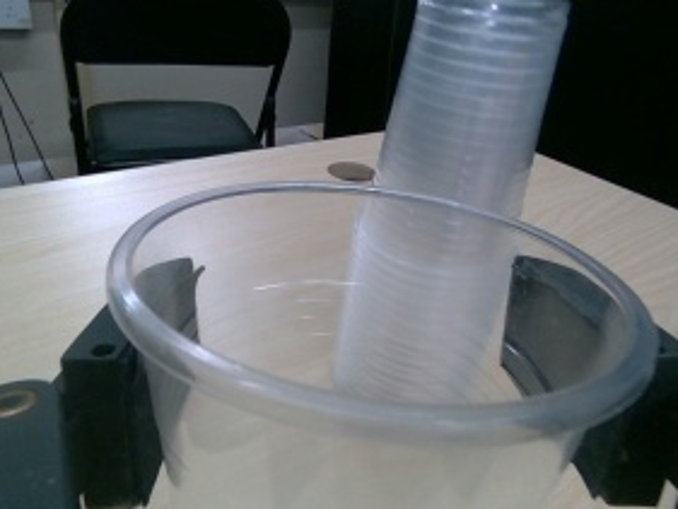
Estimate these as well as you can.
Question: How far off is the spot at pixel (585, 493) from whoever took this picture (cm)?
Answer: 23.6 cm

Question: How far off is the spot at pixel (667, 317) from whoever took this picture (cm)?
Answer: 36.8 cm

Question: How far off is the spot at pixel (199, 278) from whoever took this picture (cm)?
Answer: 11.0 cm

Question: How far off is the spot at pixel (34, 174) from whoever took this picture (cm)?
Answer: 136.2 cm

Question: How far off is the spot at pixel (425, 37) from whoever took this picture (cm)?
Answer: 18.0 cm

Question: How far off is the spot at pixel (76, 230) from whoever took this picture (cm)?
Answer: 36.0 cm

